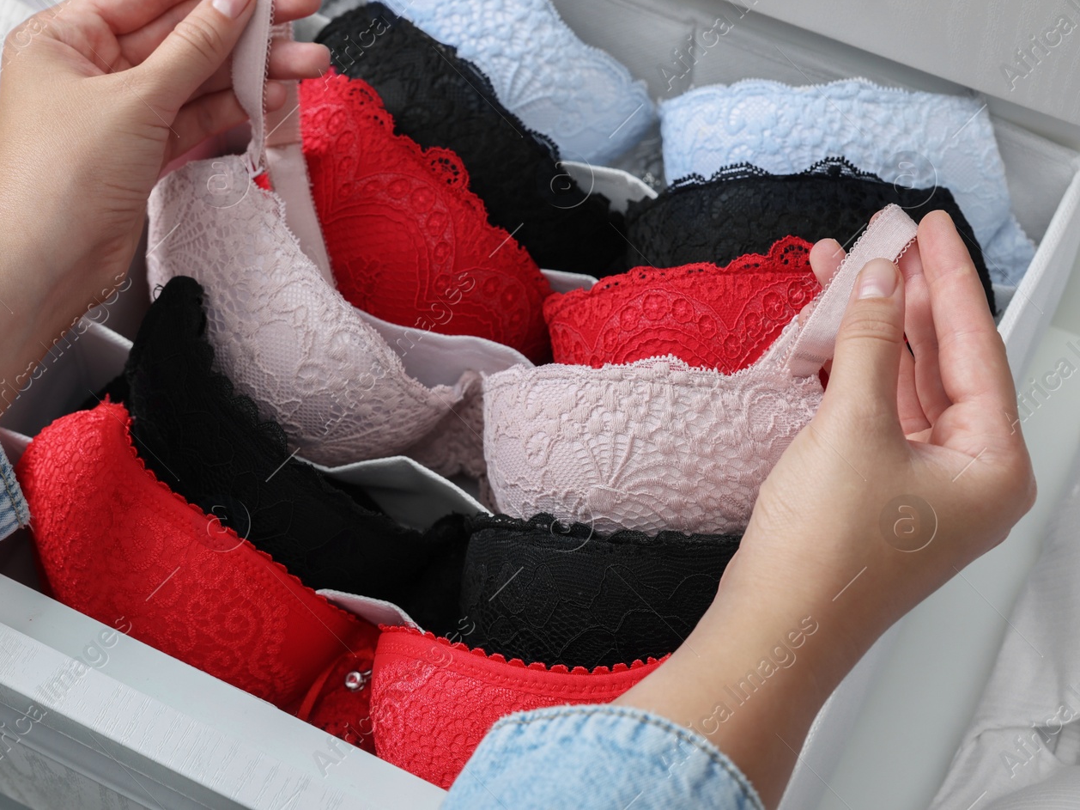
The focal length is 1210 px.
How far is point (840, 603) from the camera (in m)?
0.428
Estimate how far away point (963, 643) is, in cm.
61.0
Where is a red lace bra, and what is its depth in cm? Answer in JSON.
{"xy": [185, 575], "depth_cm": 51.2}
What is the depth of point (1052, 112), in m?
0.591
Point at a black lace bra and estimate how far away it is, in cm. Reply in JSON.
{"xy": [774, 212], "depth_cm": 56.2}
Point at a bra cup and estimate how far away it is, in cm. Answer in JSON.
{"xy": [860, 140], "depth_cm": 59.0}
